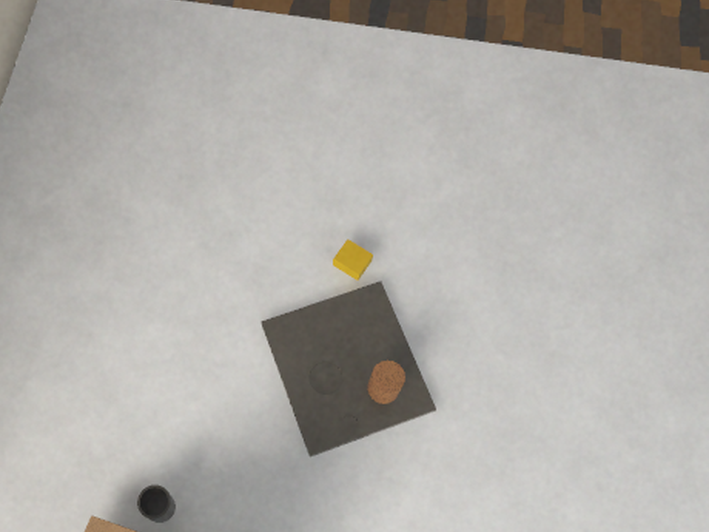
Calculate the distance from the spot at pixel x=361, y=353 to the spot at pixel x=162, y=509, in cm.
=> 28.1
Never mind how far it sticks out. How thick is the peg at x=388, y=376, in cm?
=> 3.6
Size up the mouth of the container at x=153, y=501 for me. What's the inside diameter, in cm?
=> 2.9
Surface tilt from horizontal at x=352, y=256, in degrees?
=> 1
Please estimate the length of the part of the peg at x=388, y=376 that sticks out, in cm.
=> 5.0
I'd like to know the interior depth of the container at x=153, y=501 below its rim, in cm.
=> 4.3
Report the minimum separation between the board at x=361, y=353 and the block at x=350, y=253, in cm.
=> 1.2
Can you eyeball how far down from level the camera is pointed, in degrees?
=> 67
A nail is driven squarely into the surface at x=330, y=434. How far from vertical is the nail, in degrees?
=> 1
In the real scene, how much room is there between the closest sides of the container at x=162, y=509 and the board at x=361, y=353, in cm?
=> 15.5
